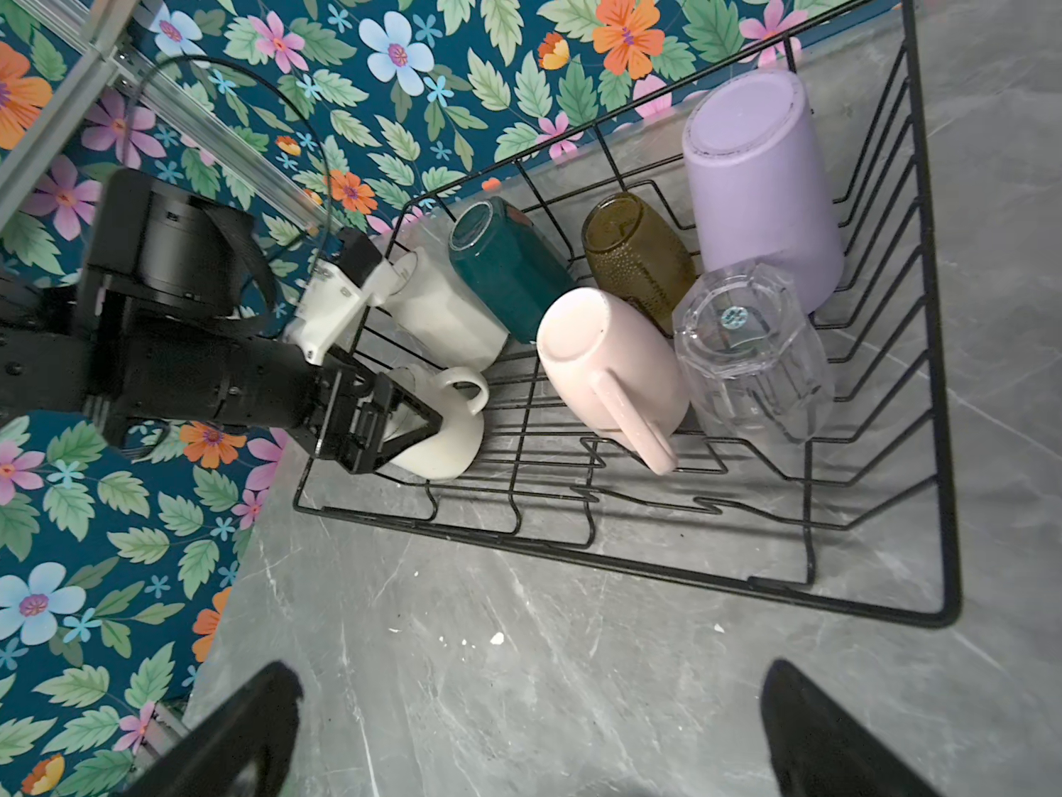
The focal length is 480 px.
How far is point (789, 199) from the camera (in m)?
0.255
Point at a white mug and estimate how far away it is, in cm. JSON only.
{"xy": [442, 457], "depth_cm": 42.8}
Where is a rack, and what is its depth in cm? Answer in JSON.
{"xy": [811, 530], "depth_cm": 29.3}
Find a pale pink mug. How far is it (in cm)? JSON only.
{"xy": [608, 356], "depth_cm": 28.1}
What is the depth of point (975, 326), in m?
0.287
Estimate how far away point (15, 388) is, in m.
0.223
